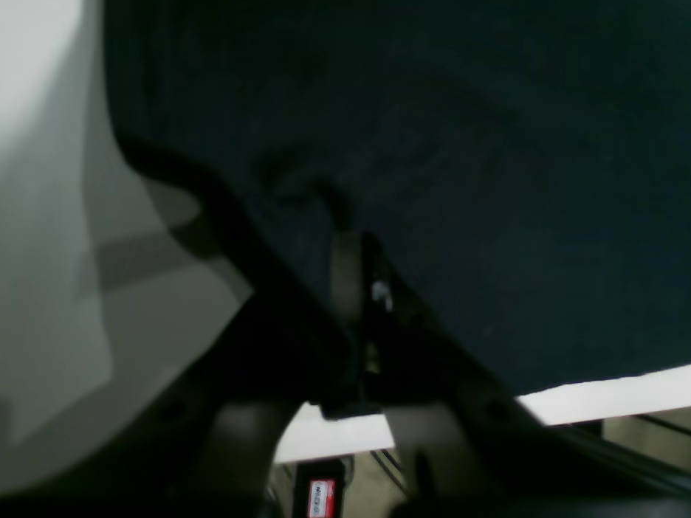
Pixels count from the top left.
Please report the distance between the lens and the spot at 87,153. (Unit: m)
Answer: 0.111 m
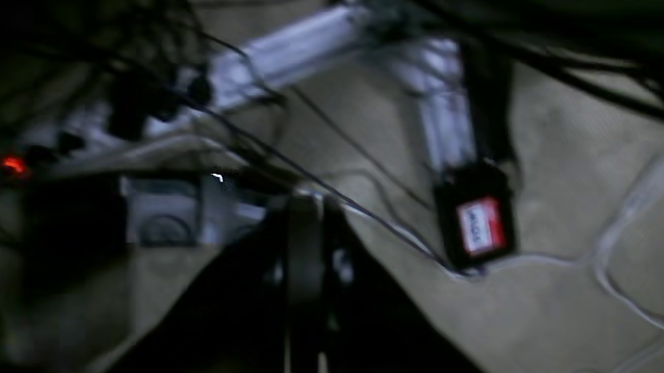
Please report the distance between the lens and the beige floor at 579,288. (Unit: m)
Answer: 0.789 m
